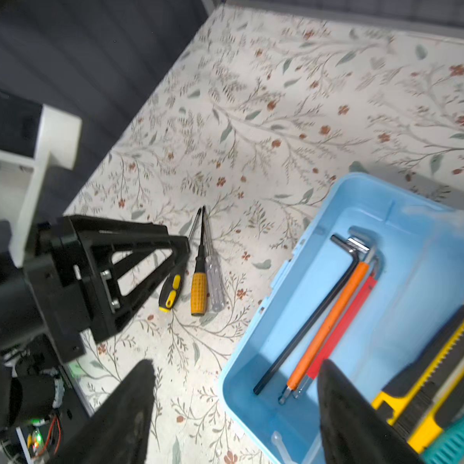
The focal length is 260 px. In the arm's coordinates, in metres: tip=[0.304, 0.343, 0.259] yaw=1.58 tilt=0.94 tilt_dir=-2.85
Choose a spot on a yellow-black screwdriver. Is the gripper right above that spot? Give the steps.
Yellow-black screwdriver: at (199, 290)
Going straight down, the gripper lands at: (306, 357)
Error right in the image ≈ -0.136 m
Error up in the image ≈ 0.078 m
Image right, in the arm's axes = (cos(yaw), sin(yaw)) = (cos(1.58), sin(1.58)) = (-0.009, 1.000)
Image up, in the arm's axes = (-sin(yaw), cos(yaw)) = (-1.000, -0.009)
Move = error right * image right + error up * image up = -0.136 * (-0.009, 1.000) + 0.078 * (-1.000, -0.009) = (-0.077, -0.137) m
Goal = tip + move = (0.304, 0.343) + (-0.077, -0.137) = (0.227, 0.206) m
Length of the move = sqrt((-0.077)^2 + (-0.137)^2) = 0.157 m
Lined up (within 0.02 m)? 0.157 >= 0.02, so no
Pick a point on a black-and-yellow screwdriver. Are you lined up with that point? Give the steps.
Black-and-yellow screwdriver: at (173, 284)
Going straight down, the gripper lands at: (306, 357)
Error right in the image ≈ -0.177 m
Error up in the image ≈ 0.090 m
Image right, in the arm's axes = (cos(yaw), sin(yaw)) = (cos(1.58), sin(1.58)) = (-0.009, 1.000)
Image up, in the arm's axes = (-sin(yaw), cos(yaw)) = (-1.000, -0.009)
Move = error right * image right + error up * image up = -0.177 * (-0.009, 1.000) + 0.090 * (-1.000, -0.009) = (-0.088, -0.178) m
Goal = tip + move = (0.304, 0.343) + (-0.088, -0.178) = (0.216, 0.165) m
Length of the move = sqrt((-0.088)^2 + (-0.178)^2) = 0.199 m
Lined up (within 0.02 m)? 0.199 >= 0.02, so no
